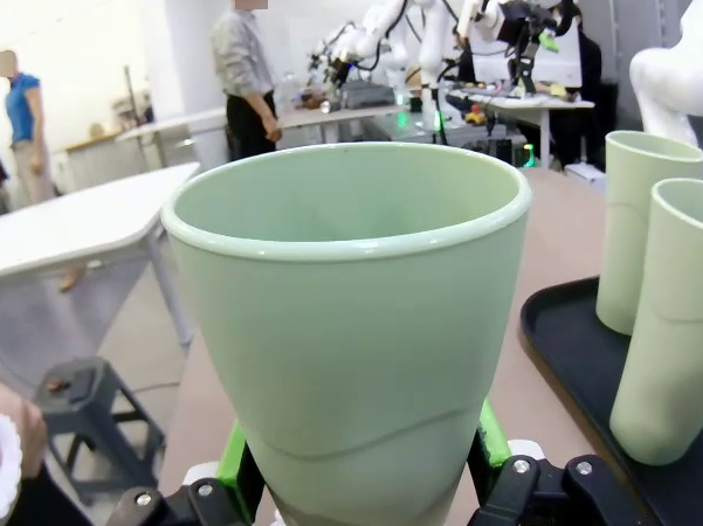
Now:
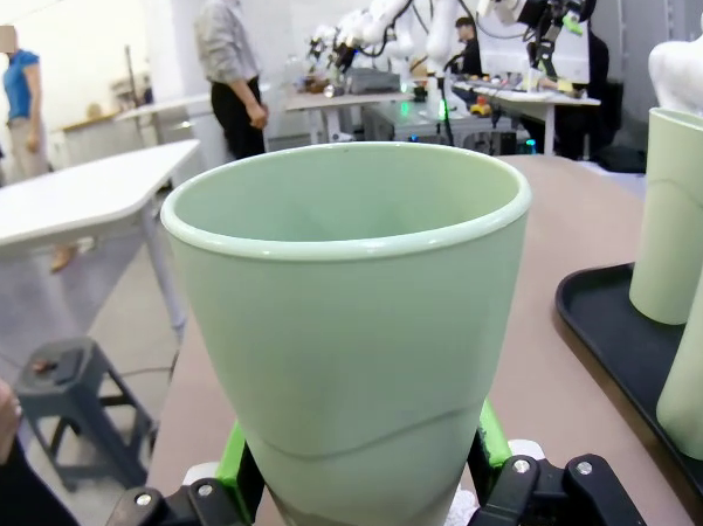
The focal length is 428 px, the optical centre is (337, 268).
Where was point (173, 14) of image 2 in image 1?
[170, 33]
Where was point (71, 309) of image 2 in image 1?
[81, 328]
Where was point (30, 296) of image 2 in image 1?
[40, 316]
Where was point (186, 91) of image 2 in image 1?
[187, 109]
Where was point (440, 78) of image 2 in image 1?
[434, 89]
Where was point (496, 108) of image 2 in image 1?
[491, 115]
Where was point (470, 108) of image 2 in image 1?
[465, 117]
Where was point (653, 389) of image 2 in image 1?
[608, 399]
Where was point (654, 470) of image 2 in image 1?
hidden
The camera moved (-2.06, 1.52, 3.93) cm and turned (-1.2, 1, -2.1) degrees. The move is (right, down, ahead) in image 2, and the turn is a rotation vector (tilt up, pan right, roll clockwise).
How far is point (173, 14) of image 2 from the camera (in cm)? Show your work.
Same point in image 1: (170, 33)
Lens distortion: too large to triangulate
Depth ≈ 276.3 cm
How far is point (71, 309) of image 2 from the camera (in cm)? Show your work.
Same point in image 1: (81, 328)
Lens distortion: too large to triangulate
Depth ≈ 209.2 cm
